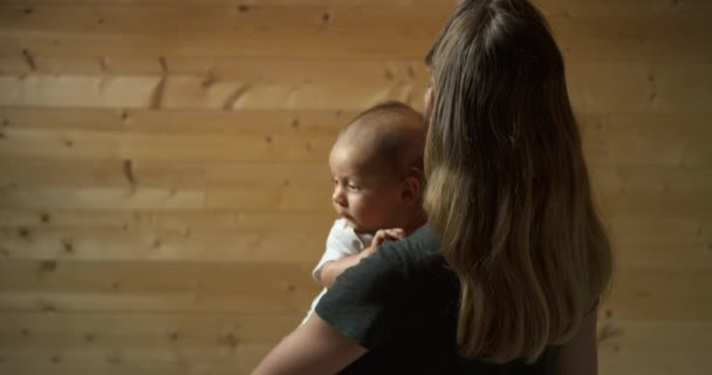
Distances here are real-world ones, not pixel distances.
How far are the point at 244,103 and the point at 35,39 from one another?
27.2 inches

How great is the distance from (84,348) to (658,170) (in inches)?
77.8

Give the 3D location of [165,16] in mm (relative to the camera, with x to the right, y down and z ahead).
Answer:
(-600, -537, 2383)

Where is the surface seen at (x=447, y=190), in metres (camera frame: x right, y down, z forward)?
(0.11, 0.00, 0.93)

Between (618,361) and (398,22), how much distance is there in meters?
1.33

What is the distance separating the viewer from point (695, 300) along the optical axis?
2496 millimetres

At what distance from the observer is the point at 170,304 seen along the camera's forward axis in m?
2.48

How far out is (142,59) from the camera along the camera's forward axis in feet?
7.89

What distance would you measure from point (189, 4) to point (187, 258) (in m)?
0.81

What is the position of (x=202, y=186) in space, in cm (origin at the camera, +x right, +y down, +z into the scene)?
(-50, 0, 244)

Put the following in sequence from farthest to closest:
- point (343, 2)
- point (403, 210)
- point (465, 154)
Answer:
point (343, 2) > point (403, 210) > point (465, 154)

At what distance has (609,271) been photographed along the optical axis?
1.06 meters

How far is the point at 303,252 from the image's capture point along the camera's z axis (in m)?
2.45

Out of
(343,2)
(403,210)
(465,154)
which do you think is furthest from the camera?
(343,2)

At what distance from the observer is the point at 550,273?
3.17 ft

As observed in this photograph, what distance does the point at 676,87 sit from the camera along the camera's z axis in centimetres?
243

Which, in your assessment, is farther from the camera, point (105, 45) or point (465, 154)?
point (105, 45)

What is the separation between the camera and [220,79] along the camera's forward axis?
7.89ft

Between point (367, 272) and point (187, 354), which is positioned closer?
point (367, 272)

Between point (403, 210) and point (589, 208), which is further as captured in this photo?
point (403, 210)

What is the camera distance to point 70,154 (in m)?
2.45

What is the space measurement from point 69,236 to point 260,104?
761 millimetres

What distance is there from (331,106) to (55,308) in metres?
1.13
